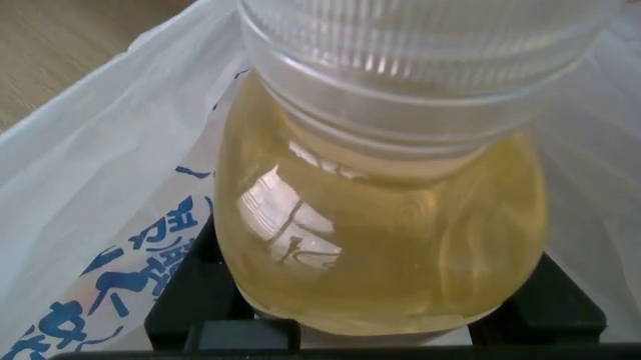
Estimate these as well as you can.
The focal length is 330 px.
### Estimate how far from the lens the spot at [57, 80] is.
26.0 centimeters

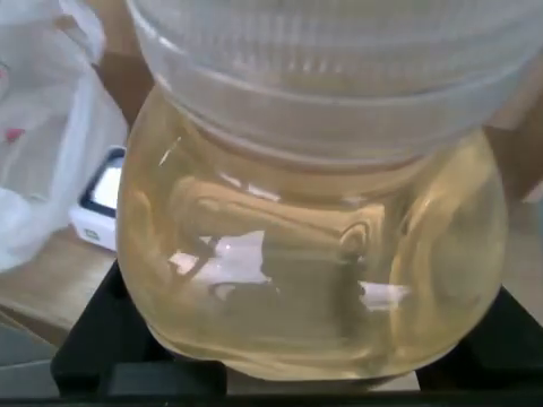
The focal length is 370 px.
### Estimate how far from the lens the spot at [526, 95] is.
54.1 centimeters

